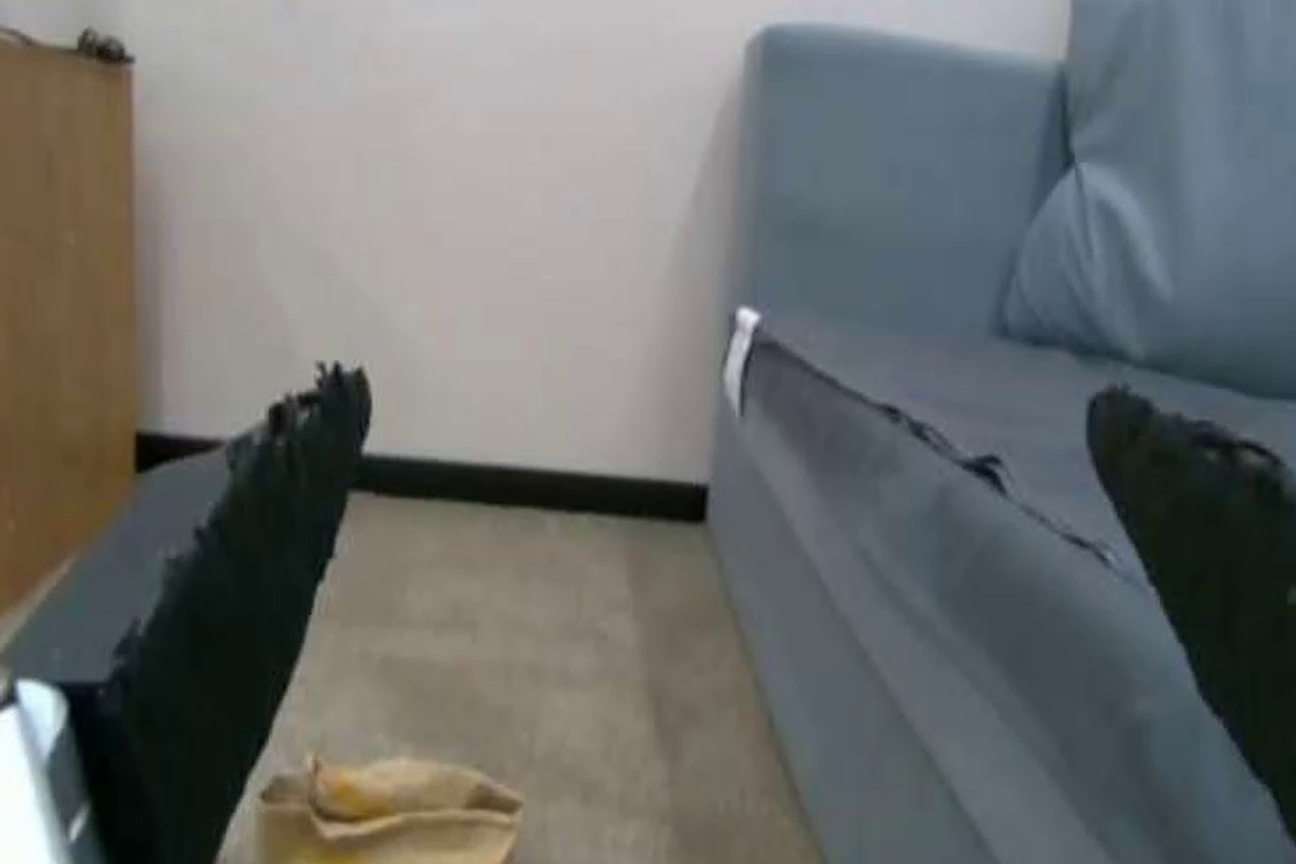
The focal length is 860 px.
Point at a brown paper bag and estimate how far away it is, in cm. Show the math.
Location: (382, 850)
Edge pixels: (258, 845), (507, 859)
Size in the image = sqrt((507 - 258)^2 + (859 - 845)^2) = 249 px
Real size: about 17.4 cm
Depth = focal length * real size / size in the image = 860 * 17.4 / 249 = 60.1 cm
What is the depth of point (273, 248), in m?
1.239
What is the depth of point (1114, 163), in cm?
105.8
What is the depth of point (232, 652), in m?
0.086
